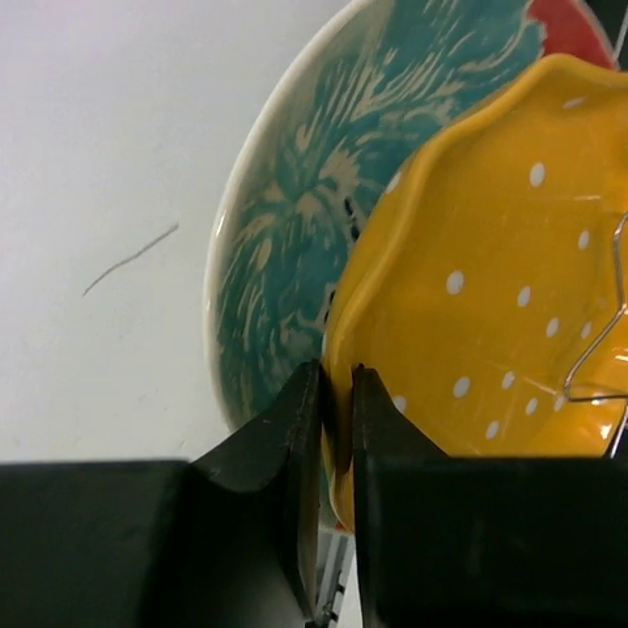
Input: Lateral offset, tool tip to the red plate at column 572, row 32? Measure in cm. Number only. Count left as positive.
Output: -8.3
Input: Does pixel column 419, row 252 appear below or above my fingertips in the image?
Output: above
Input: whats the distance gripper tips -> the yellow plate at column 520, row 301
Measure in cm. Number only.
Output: 8.2
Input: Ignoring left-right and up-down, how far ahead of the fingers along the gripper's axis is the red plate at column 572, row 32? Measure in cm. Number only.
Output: 11.7
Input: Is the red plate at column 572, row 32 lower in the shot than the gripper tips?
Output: no
